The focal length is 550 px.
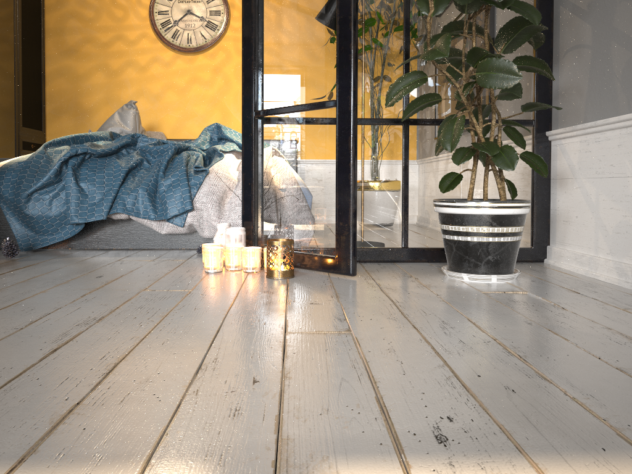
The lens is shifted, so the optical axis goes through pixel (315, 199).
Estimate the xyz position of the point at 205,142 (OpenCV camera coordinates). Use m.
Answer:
(-0.69, -0.35, 3.38)

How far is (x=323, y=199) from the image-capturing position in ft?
6.98

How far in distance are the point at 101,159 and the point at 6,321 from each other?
1725 mm

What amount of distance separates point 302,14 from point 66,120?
11.8 ft

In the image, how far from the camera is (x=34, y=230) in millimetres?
2843

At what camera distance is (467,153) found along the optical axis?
6.61 ft

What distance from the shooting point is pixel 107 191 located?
2.81m

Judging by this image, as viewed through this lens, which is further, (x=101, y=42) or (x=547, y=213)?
(x=101, y=42)

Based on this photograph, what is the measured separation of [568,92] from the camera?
7.66 ft

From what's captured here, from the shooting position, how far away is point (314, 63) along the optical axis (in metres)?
2.15

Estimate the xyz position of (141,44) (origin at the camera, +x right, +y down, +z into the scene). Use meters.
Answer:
(-1.61, -1.43, 5.02)

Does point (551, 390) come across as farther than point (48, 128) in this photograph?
No

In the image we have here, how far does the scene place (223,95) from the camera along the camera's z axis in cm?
506

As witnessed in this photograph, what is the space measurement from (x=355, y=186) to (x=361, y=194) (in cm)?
45

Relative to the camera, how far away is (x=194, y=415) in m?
0.82

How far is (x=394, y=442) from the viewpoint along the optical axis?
728 millimetres

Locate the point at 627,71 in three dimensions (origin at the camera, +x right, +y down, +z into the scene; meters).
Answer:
(1.10, -0.45, 1.92)

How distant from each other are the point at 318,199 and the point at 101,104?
11.8 ft

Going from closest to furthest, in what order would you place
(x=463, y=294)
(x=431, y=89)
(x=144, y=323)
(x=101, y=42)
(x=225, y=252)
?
(x=144, y=323) < (x=463, y=294) < (x=225, y=252) < (x=431, y=89) < (x=101, y=42)

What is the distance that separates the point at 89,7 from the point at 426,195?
3995mm

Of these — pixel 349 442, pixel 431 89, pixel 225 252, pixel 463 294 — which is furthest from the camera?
pixel 431 89

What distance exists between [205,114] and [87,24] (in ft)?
4.40
